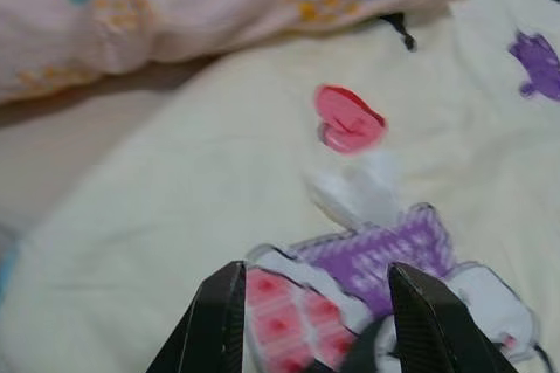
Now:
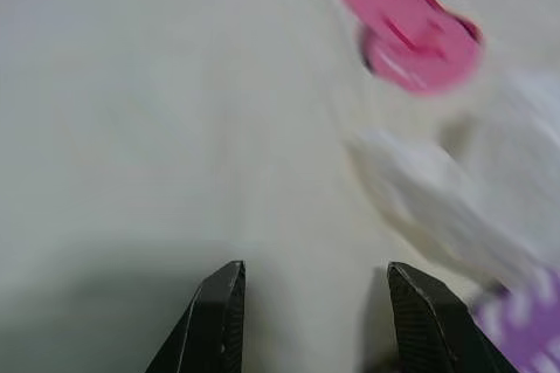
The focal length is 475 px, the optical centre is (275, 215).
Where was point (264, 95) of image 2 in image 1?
[273, 154]
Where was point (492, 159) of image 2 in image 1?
[358, 182]
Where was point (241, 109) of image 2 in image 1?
[264, 159]
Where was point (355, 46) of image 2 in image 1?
[317, 132]
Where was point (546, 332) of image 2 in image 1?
[368, 247]
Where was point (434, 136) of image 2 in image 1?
[341, 173]
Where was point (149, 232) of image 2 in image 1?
[228, 199]
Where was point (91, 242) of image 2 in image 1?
[211, 201]
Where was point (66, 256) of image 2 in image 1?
[203, 204]
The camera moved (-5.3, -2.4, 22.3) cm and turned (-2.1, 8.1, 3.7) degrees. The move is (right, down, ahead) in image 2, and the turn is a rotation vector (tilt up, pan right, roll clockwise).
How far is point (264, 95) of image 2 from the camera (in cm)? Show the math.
Match in image 1: (273, 154)
Lens distortion: small
Without the rotation = (273, 154) rotated by (2.1, -8.1, -3.7) degrees = (201, 138)
Disparity in x = 201 - 264 = -63 px
Pixels from centre = 201 - 275 = -74 px
Depth = (focal length · move right - pixels from centre · move ahead) / disparity = (475 · (-5.3) - (-74) · 22.3) / (-63) = (-2517.5 - (-1650.2)) / (-63) = -867.3 / (-63) = 13.8 cm
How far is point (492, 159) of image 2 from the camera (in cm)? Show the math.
Match in image 1: (358, 182)
Lens distortion: small
Without the rotation = (358, 182) rotated by (2.1, -8.1, -3.7) degrees = (287, 162)
Disparity in x = 287 - 492 = -205 px
Pixels from centre = 287 - 275 = 12 px
Depth = (focal length · move right - pixels from centre · move ahead) / disparity = (475 · (-5.3) - 12 · 22.3) / (-205) = (-2517.5 - 267.6) / (-205) = -2785.1 / (-205) = 13.6 cm
